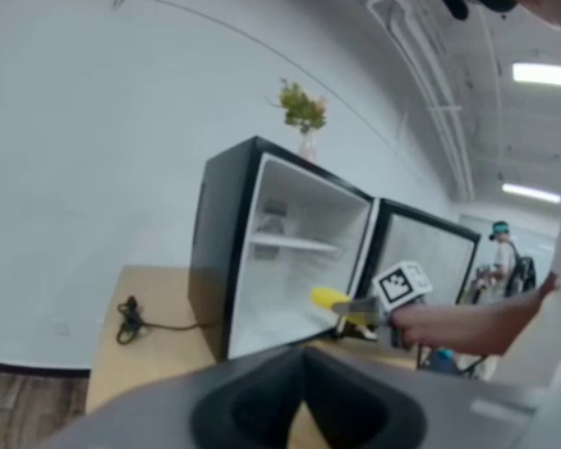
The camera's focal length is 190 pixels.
The spot at (x=329, y=230) is at a depth of 642 mm.
The spot at (x=441, y=95) is at a depth of 1550 mm.
The spot at (x=318, y=260) is at a depth of 657 mm.
The corn seen at (x=330, y=298) is at a depth of 400 mm.
The spot at (x=160, y=214) is at a depth of 871 mm.
The spot at (x=281, y=173) is at a depth of 407 mm.
The photo places the spot at (x=143, y=129) at a depth of 779 mm.
Judging by eye, the spot at (x=212, y=129) is 955 mm from the camera.
